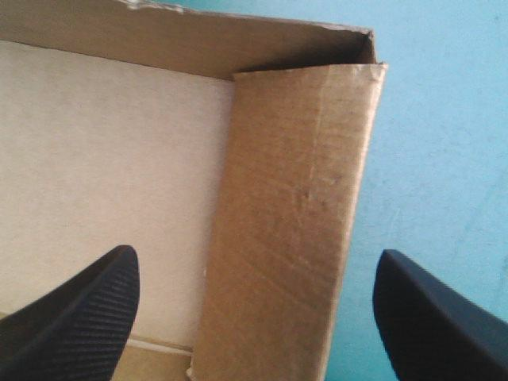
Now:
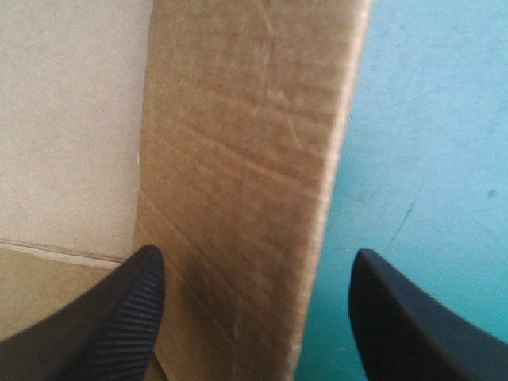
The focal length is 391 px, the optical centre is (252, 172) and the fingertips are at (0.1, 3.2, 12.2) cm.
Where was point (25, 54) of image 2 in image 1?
[120, 192]
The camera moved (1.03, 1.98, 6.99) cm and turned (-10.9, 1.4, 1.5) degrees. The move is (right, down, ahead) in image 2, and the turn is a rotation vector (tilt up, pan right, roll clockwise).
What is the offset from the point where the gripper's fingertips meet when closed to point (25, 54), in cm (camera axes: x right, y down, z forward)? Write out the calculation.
Same point in image 1: (120, 192)
Lens distortion: small
Corrected for the turn = (120, 192) rotated by (10.9, -1.4, -1.5) degrees = (108, 121)
Disparity in x = 108 - 25 = 83 px
Pixels from centre = 108 - 252 = -144 px
Depth = (focal length * move right - pixels from centre * move ahead) / disparity = (391 * 1.03 - (-144) * 6.99) / 83 = (402.73 - (-1006.56)) / 83 = 1409.29 / 83 = 17.0 cm
Right of the camera = (x - centre x) * depth / focal length = (25 - 252) * 17.0 / 391 = -9.9 cm
Down from the camera = (y - centre y) * depth / focal length = (54 - 172) * 17.0 / 391 = -5.1 cm
From the fingertips = (right, down, depth) - fingertips = (-9.9, -5.1, 17.0) - (0.1, 3.2, 12.2) = (-10.0, -8.3, 4.8) cm
Between the fingers? no
